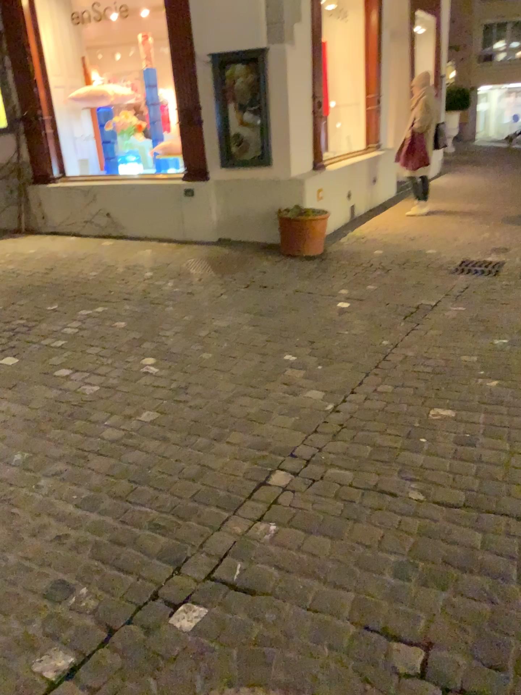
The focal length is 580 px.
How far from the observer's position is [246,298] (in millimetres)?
4328

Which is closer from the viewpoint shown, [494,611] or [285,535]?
[494,611]

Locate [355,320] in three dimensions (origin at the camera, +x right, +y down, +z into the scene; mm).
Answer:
(645, -131, 3865)

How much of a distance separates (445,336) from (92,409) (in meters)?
2.11

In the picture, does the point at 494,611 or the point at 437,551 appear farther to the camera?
the point at 437,551

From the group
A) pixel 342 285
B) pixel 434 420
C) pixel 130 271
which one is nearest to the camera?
pixel 434 420

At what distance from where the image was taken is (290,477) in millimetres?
2258

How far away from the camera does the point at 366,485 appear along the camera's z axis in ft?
7.13

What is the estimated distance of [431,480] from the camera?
217cm

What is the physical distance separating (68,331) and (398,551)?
8.89 feet

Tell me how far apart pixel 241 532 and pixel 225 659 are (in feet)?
1.67

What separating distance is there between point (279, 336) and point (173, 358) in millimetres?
704

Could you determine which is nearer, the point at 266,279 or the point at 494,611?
the point at 494,611

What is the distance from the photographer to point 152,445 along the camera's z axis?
2.50m

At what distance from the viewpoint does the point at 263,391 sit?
2.97m

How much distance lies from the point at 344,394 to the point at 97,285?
8.55 ft

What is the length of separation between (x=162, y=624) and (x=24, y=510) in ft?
2.54

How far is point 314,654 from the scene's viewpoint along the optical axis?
4.87 feet

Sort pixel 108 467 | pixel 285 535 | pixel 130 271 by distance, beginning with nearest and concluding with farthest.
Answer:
pixel 285 535, pixel 108 467, pixel 130 271

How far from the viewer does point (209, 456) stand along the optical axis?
2.42 m

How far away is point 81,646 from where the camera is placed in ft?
5.13

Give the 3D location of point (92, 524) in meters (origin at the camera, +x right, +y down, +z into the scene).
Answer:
(-0.59, 0.65, 2.02)

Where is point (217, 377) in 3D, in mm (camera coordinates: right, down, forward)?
(-229, 203, 3119)
